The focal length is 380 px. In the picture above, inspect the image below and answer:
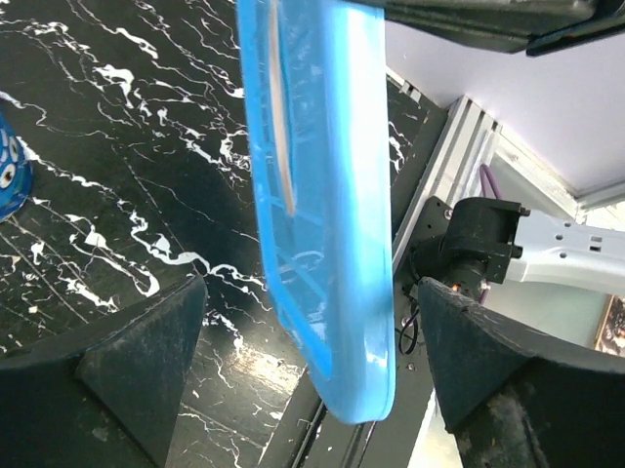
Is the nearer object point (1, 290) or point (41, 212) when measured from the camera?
point (1, 290)

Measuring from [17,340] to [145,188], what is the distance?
7.05 inches

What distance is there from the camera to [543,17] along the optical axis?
12.1 cm

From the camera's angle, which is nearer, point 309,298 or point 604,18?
point 604,18

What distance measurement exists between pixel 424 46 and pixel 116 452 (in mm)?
651

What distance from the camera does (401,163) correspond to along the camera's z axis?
54.7cm

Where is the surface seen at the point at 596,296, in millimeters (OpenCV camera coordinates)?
(475, 100, 633)

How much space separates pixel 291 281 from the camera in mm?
219

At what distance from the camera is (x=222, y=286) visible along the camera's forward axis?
40.8cm

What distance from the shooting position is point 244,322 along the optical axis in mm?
407

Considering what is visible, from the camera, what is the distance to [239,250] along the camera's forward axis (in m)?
0.425

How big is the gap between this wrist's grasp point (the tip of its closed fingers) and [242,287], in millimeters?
280

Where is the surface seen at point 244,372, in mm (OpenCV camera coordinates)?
(-72, 141, 394)

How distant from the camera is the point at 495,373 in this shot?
86mm

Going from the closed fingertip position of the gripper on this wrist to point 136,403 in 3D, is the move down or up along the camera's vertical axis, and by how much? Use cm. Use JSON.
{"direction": "down", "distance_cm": 2.2}

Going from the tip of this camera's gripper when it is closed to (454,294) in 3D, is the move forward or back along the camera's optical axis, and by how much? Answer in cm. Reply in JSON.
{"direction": "back", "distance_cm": 2.6}

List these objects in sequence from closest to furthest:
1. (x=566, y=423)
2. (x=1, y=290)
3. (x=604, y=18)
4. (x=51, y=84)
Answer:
1. (x=566, y=423)
2. (x=604, y=18)
3. (x=1, y=290)
4. (x=51, y=84)

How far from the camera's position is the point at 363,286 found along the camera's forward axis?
145 millimetres

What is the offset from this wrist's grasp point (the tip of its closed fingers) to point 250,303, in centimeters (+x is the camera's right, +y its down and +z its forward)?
(-6.7, 5.3, 26.6)

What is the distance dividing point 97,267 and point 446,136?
1.684 feet

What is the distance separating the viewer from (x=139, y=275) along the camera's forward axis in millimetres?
379

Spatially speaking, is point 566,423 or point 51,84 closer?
point 566,423

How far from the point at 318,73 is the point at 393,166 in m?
0.420

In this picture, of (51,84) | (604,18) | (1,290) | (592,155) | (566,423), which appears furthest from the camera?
(592,155)

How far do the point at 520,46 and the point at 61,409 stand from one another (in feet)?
0.596

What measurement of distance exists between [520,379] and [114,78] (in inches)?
18.85

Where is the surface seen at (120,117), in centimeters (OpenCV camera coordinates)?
(-21.0, -13.1, 41.1)
